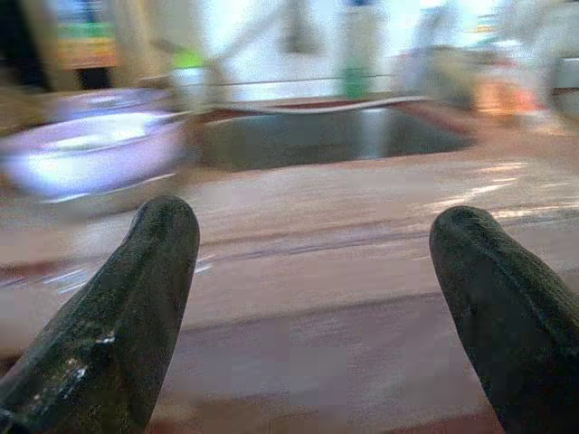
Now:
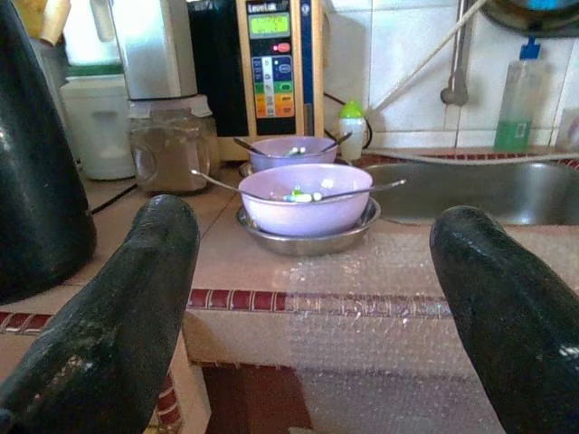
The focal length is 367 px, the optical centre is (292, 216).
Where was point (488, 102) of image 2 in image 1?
[328, 50]
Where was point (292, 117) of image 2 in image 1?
[113, 67]
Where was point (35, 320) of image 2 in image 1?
out of view
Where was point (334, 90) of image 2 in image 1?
[170, 40]
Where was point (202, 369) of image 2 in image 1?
out of view
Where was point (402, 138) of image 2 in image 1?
[250, 90]
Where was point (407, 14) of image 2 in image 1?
out of view
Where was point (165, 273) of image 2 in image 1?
on the gripper
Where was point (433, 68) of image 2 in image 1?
[272, 14]
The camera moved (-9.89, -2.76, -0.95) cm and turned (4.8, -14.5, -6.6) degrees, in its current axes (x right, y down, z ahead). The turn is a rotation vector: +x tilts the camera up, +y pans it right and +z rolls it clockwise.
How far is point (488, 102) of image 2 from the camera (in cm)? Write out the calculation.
In image 1: (328, 50)
Lens distortion: small
Corrected for the turn = (328, 50) rotated by (-4.8, 14.5, 6.6) degrees = (441, 87)
Disparity in x = 441 - 488 = -47 px
Pixels from centre = 441 - 292 = 149 px
Depth = (focal length * move right - pixels from centre * move ahead) / disparity = (367 * (-9.89) - 149 * (-0.95)) / (-47) = (-3629.63 - (-141.55)) / (-47) = -3488.08 / (-47) = 74.2 cm
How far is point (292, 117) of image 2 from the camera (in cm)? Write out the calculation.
In image 1: (113, 67)
Lens distortion: small
Corrected for the turn = (113, 67) rotated by (-4.8, 14.5, 6.6) degrees = (235, 99)
Disparity in x = 235 - 292 = -57 px
Pixels from centre = 235 - 292 = -57 px
Depth = (focal length * move right - pixels from centre * move ahead) / disparity = (367 * (-9.89) - (-57) * (-0.95)) / (-57) = (-3629.63 - 54.15) / (-57) = -3683.78 / (-57) = 64.6 cm
